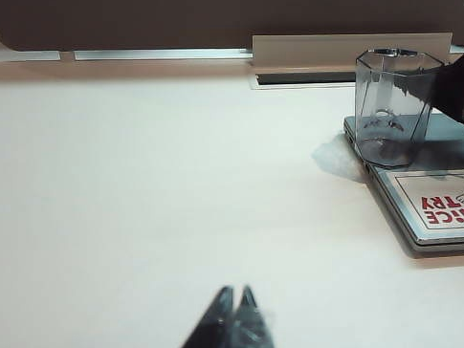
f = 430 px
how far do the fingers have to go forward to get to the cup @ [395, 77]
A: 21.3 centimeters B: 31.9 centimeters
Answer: B
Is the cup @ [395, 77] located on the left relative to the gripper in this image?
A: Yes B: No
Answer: B
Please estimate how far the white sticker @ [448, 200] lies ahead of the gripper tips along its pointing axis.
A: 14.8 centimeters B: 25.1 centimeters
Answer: B
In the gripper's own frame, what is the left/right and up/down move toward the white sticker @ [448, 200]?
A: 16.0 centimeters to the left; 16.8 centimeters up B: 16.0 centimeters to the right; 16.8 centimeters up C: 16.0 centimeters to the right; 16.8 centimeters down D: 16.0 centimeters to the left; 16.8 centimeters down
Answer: C
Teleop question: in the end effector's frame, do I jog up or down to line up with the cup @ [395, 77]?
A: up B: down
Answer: B
